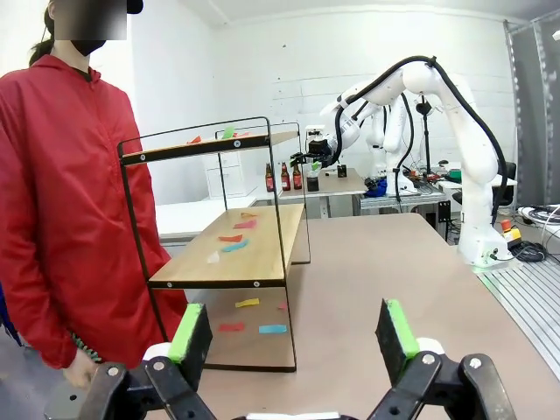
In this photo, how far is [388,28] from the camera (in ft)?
10.200

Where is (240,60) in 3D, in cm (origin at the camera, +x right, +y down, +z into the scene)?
(-52.5, -179.2, 336.5)

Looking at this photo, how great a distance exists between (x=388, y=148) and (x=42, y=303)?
1.991 meters

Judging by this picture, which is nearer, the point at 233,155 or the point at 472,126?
the point at 472,126

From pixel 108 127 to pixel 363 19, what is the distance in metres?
3.486

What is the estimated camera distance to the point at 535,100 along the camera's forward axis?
9.258 ft

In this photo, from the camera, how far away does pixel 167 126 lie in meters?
2.244

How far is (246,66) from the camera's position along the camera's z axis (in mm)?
3384

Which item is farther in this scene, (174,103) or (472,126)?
(174,103)

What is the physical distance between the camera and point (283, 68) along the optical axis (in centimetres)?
336.9

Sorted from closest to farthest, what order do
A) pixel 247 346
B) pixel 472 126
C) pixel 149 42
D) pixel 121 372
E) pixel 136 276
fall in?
pixel 121 372 → pixel 247 346 → pixel 136 276 → pixel 472 126 → pixel 149 42

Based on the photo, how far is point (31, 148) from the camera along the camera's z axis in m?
0.428

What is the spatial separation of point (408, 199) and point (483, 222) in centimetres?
109.6

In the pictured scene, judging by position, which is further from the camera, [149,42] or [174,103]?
[174,103]

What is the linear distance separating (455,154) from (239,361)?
3684 mm

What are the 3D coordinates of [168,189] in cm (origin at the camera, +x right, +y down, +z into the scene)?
(-83.7, -18.5, 216.5)

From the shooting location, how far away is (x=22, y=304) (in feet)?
1.300

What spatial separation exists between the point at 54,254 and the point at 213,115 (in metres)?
3.065

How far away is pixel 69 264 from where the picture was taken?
493mm

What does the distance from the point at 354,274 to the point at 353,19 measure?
3.429 meters

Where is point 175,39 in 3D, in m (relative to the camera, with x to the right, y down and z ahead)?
(-0.985, -1.572, 2.427)

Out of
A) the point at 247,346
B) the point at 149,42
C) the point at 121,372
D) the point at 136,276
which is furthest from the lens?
the point at 149,42

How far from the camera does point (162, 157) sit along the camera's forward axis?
374 millimetres
